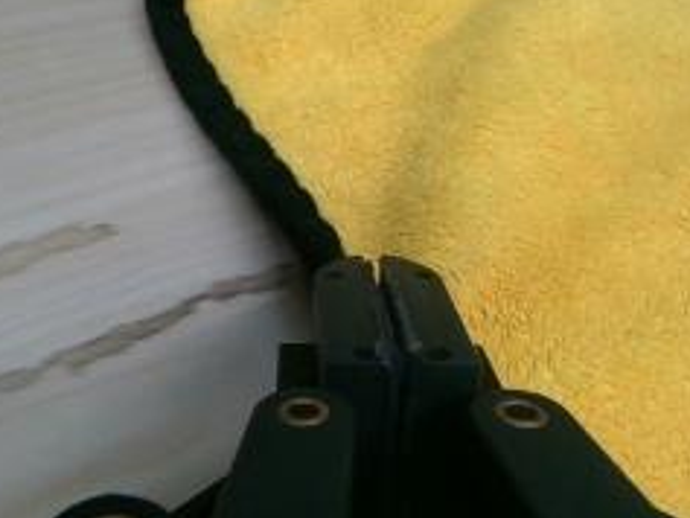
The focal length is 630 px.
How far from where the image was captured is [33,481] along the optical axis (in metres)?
0.10

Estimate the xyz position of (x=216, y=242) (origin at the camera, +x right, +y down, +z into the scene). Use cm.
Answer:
(-2.7, -0.3, 13.2)

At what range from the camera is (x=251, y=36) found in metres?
0.16

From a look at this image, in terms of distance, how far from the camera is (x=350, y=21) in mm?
166

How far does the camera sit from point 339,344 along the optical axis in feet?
0.27

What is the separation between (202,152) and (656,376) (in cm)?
10.4

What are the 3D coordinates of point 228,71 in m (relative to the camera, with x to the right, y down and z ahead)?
(-0.028, -0.045, 0.151)

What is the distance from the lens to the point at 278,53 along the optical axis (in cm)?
15.8

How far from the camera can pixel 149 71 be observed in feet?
0.50

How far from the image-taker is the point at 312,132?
0.472 ft

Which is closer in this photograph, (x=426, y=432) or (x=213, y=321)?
(x=426, y=432)

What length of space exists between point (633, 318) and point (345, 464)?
0.09 metres

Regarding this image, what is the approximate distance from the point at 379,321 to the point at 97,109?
9.3 centimetres

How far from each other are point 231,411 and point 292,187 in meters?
0.05

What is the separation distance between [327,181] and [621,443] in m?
0.07

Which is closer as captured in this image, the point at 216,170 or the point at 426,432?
the point at 426,432

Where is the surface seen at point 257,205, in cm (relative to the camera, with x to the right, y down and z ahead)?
(-1.9, -1.2, 13.6)

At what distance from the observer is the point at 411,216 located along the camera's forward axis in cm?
13.0

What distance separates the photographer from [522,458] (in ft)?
0.21

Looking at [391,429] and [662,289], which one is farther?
[662,289]

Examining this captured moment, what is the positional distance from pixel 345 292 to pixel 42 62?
104mm

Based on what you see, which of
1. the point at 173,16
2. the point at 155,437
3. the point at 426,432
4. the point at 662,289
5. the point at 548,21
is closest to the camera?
the point at 426,432

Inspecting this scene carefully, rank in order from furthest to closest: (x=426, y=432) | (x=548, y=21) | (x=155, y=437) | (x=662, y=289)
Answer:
(x=548, y=21)
(x=662, y=289)
(x=155, y=437)
(x=426, y=432)
